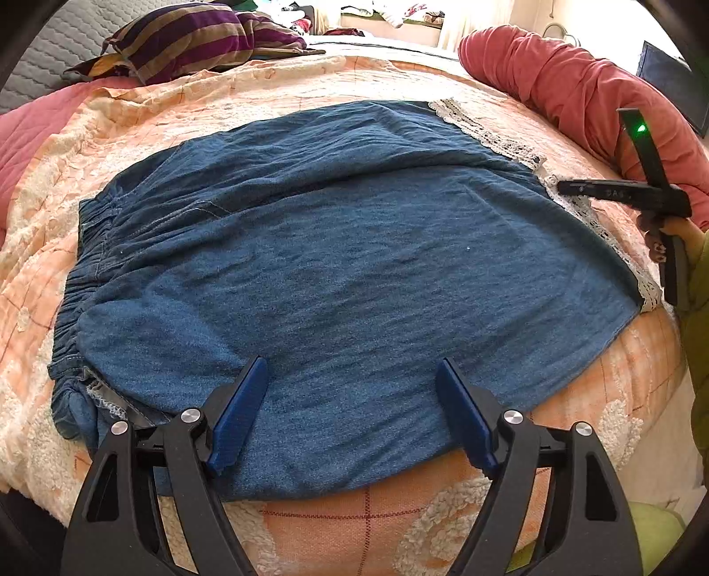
Prompt: How much deeper does point column 488, row 116 sit in the image than point column 140, row 350 (inches)?
Response: ~11.1 in

Prompt: Estimate depth: point column 365, row 59. (Unit: inches)
Response: ~17.7 in

Prompt: How far off is point column 385, row 160 from whoever took this picture (inches)?
Response: ~7.7 in

